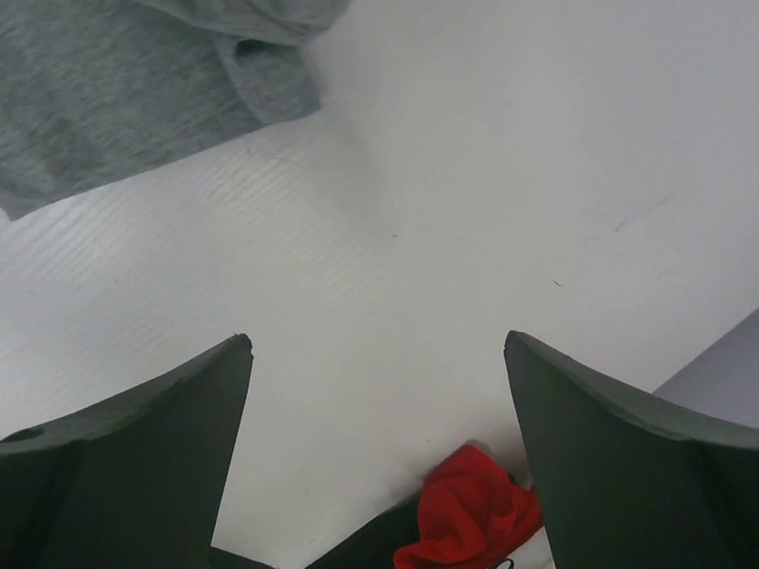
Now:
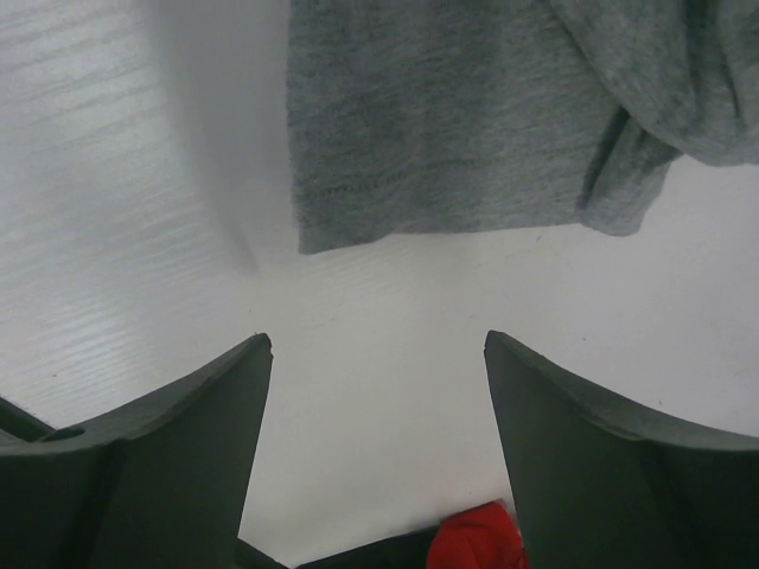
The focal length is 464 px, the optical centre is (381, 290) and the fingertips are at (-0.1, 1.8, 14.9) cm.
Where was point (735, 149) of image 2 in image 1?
[286, 16]
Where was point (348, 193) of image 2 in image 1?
[15, 157]
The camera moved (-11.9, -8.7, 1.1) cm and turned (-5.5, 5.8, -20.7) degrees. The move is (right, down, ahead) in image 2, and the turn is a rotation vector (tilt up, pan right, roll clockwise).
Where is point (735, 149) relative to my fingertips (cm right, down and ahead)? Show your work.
In image 1: (286, 16)
Lens distortion: small
Without the rotation = (286, 16) rotated by (5.5, -5.8, 20.7) degrees = (350, -79)
Disparity in x = 350 − 735 = -385 px
Pixels from centre = 350 − 381 = -31 px
Depth = (focal length × move right − pixels from centre × move ahead) / disparity = (464 × (-11.9) − (-31) × 1.1) / (-385) = (-5521.6 − (-34.1)) / (-385) = -5487.5 / (-385) = 14.3 cm
Right of the camera ≈ 11.1 cm
Down from the camera ≈ -4.4 cm
Offset = (right, down, depth) − fingertips = (11.1, -4.4, 14.3) − (-0.1, 1.8, 14.9) = (11.2, -6.2, -0.6) cm
Between the fingers? no
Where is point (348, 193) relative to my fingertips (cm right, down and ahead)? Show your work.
In image 1: (15, 157)
Lens distortion: small
Without the rotation = (15, 157) rotated by (5.5, -5.8, 20.7) degrees = (4, -55)
Disparity in x = 4 − 348 = -344 px
Pixels from centre = 4 − 381 = -377 px
Depth = (focal length × move right − pixels from centre × move ahead) / disparity = (464 × (-11.9) − (-377) × 1.1) / (-344) = (-5521.6 − (-414.7)) / (-344) = -5106.9 / (-344) = 14.8 cm
Right of the camera = (x − centre x) × depth / focal length = (348 − 381) × 14.8 / 464 = -1.1 cm
Down from the camera = (y − centre y) × depth / focal length = (193 − 290) × 14.8 / 464 = -3.1 cm
Offset = (right, down, depth) − fingertips = (-1.1, -3.1, 14.8) − (-0.1, 1.8, 14.9) = (-1.0, -4.9, -0.1) cm
Between the fingers? no
